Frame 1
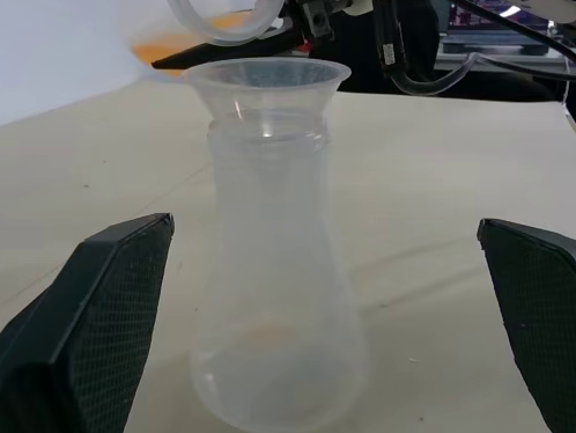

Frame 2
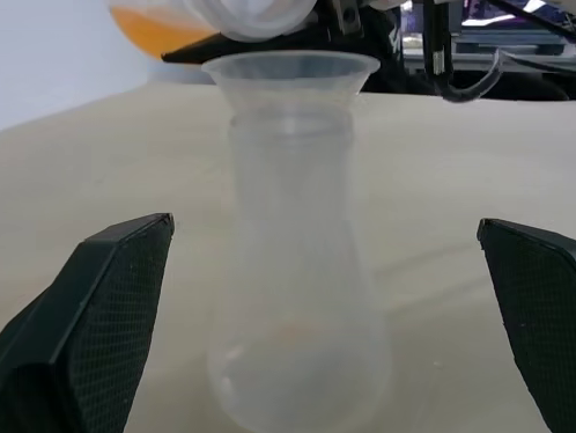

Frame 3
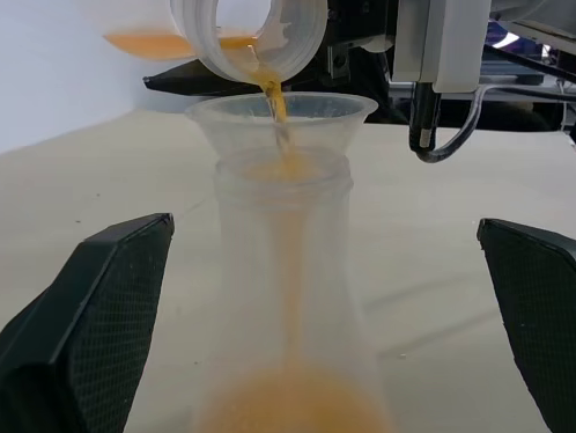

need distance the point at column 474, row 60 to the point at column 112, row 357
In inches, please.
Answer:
around 6 inches
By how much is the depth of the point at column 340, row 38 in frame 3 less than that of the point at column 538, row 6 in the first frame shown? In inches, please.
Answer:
4 inches
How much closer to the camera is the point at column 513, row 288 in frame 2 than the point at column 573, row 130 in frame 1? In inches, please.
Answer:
21 inches
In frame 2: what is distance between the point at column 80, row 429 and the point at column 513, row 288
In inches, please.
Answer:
around 3 inches
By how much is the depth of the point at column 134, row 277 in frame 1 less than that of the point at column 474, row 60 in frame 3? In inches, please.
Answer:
3 inches
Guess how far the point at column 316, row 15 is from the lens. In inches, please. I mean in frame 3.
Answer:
around 6 inches
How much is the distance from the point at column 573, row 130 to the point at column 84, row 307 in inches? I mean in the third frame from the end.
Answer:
around 29 inches
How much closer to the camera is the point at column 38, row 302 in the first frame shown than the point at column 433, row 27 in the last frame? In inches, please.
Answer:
4 inches
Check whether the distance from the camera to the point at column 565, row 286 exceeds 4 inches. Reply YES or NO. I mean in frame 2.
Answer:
NO
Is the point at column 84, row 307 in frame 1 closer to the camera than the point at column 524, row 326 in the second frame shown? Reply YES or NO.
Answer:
YES
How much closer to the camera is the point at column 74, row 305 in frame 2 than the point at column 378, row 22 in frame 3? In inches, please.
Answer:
4 inches
